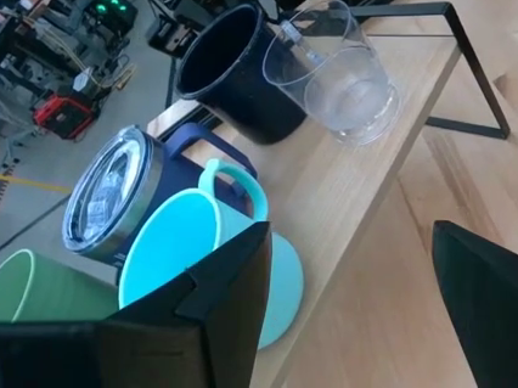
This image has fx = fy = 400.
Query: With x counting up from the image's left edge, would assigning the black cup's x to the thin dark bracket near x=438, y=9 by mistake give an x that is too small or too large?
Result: too small
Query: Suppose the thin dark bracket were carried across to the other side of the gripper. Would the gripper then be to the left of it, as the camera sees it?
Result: no
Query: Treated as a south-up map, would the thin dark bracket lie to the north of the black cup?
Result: no
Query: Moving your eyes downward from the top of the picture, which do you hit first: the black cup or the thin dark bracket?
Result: the thin dark bracket
